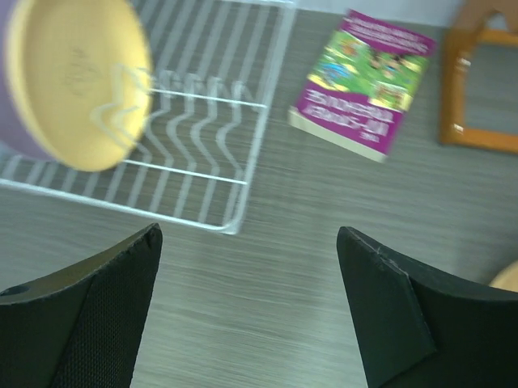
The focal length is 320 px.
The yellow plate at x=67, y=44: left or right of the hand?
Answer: For the yellow plate at x=67, y=44, it's left.
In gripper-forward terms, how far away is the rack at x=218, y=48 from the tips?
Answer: 385 millimetres ahead.
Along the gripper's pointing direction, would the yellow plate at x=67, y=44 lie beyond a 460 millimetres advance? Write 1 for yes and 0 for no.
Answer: 0
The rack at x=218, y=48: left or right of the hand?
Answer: Easy: left.
